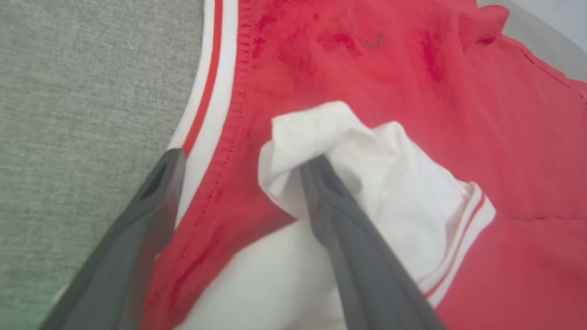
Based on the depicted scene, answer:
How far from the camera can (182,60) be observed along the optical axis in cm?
11.5

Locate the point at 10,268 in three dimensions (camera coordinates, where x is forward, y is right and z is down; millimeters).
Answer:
(74, -77, 29)

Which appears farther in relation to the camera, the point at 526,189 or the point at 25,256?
the point at 526,189

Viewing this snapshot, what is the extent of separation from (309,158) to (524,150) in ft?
0.706

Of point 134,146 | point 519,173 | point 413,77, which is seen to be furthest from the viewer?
point 519,173

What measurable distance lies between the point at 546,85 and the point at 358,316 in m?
0.328

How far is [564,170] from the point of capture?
10.07 inches

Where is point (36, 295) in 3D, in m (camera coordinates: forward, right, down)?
(0.076, -0.070, 0.036)

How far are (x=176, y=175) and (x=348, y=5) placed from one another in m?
0.131

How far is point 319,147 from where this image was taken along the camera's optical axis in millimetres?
98

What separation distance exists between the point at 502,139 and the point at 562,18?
0.711m

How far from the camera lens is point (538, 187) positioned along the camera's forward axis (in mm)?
229

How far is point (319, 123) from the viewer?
99mm

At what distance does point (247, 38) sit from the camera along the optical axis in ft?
0.419

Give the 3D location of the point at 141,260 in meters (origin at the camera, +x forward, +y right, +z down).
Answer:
(0.069, -0.036, 0.022)

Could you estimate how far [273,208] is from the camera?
11.2 cm

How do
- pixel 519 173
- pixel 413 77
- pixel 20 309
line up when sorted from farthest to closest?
pixel 519 173, pixel 413 77, pixel 20 309

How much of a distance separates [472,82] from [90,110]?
24.8 centimetres

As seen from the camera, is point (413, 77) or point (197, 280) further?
point (413, 77)

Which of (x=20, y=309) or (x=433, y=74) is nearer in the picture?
(x=20, y=309)

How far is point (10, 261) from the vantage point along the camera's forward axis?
0.075 meters

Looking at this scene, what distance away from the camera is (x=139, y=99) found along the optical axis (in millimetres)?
102
